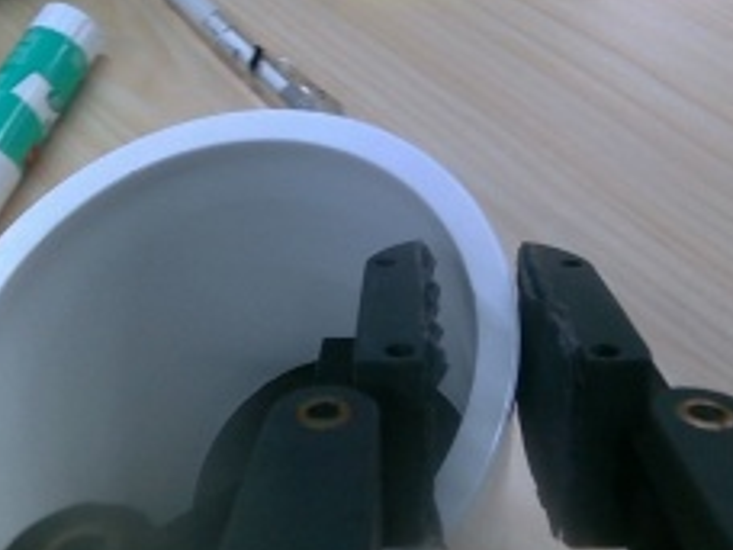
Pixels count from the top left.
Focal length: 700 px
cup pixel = column 213, row 143
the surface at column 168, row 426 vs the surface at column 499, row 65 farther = the surface at column 499, row 65
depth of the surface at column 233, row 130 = 4.6 in
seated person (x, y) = can't see any seated person
